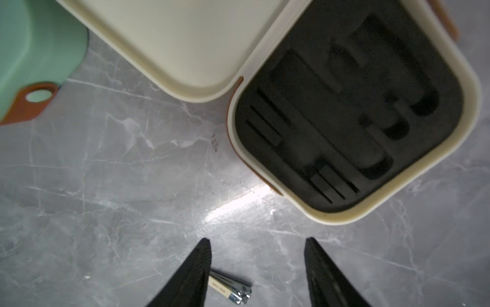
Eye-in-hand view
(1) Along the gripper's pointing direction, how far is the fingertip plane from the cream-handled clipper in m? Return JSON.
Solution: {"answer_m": 0.032}
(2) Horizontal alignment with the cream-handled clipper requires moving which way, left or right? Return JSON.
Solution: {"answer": "left"}
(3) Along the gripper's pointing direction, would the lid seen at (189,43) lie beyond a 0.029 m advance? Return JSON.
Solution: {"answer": true}
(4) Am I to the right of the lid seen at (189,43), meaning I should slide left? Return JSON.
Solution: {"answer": true}
